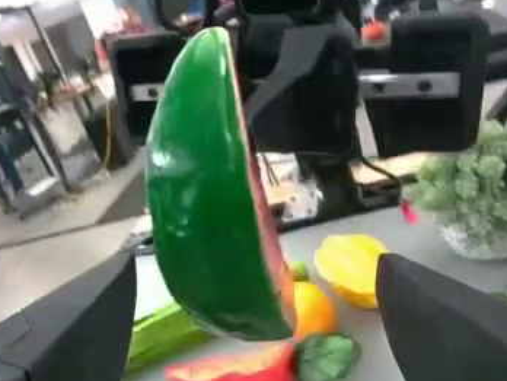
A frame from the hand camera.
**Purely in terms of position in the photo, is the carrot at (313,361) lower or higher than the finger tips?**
lower

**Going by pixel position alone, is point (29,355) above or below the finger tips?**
below

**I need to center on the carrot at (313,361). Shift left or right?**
right

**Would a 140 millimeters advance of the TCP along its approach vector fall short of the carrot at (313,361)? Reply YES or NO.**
YES

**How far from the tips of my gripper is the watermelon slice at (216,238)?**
0.013 meters

